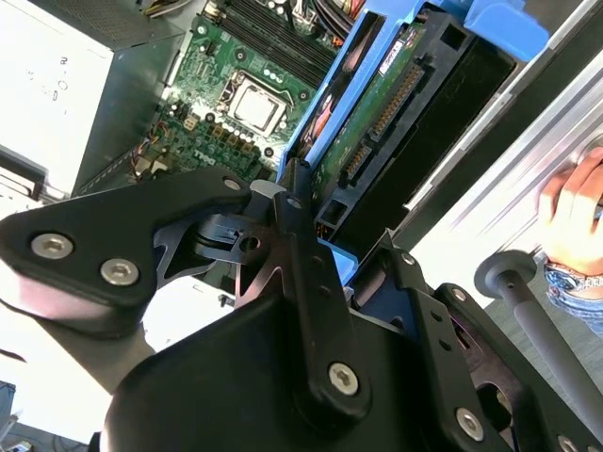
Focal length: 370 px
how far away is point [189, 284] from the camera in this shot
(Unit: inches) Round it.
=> Approx. 13 inches
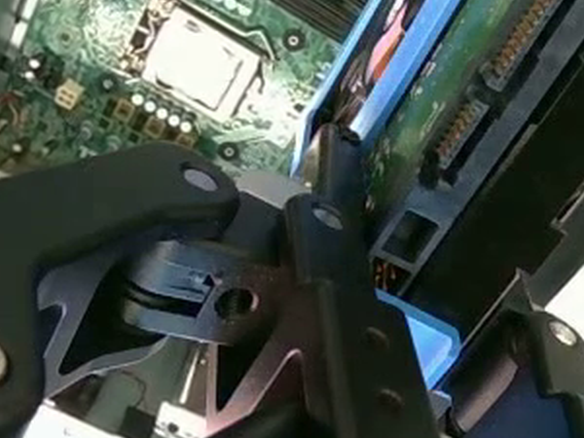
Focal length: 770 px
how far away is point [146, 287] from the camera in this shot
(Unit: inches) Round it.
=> Approx. 4 inches
